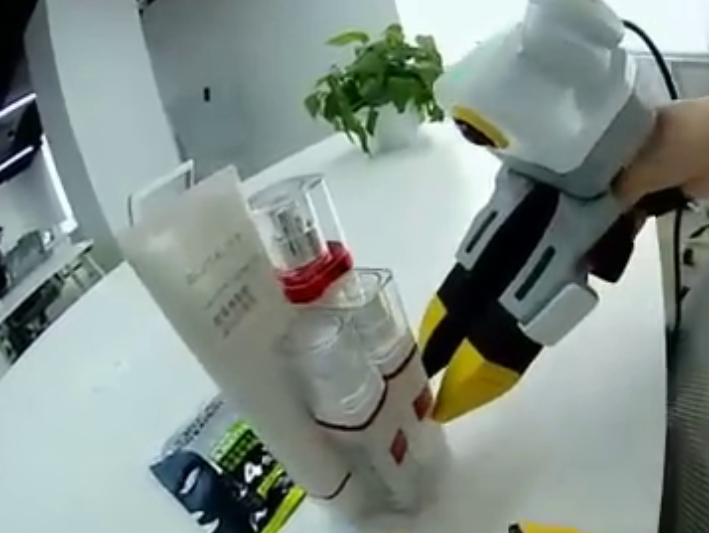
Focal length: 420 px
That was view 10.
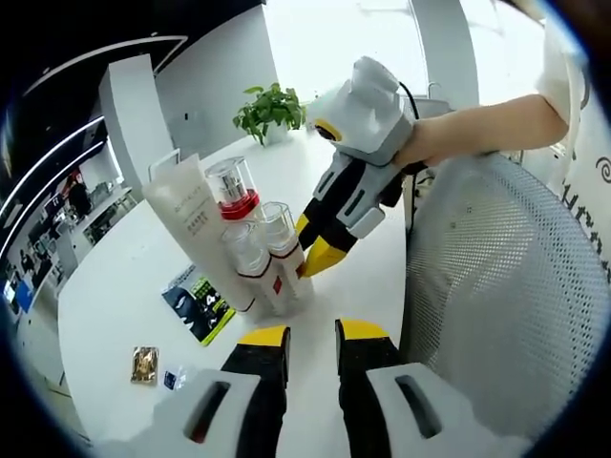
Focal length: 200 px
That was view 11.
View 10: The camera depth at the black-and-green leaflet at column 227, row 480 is 0.258 metres.
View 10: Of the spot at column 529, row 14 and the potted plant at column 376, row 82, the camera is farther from the potted plant at column 376, row 82.
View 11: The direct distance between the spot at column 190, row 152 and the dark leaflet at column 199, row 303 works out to 3.554 metres.
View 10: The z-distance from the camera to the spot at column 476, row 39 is 2.138 metres.
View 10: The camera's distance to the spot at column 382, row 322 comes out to 0.180 metres.
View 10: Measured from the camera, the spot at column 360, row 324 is 0.173 metres away.
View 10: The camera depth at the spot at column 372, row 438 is 0.168 metres.
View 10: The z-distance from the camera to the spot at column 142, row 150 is 2.633 metres.
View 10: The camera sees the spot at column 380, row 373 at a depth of 0.175 metres.
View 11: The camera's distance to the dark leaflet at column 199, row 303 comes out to 0.242 metres.
